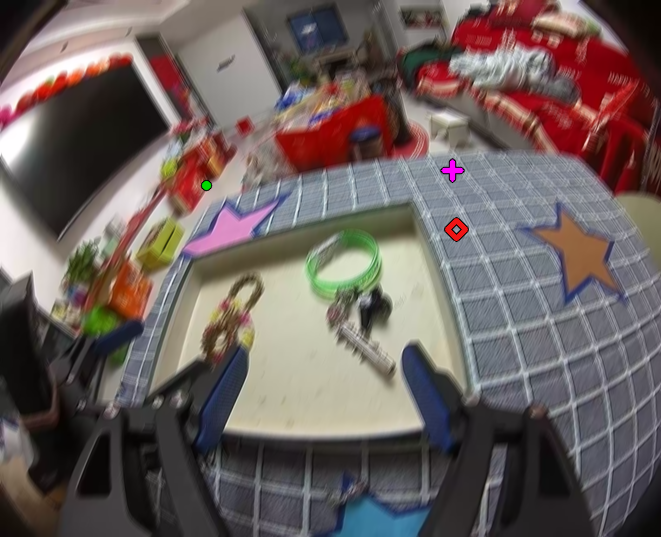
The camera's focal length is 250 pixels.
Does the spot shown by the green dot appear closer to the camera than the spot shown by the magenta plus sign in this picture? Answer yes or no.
no
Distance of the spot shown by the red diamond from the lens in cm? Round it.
Looks like 25 cm.
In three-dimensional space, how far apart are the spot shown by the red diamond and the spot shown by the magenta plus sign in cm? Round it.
approx 13 cm
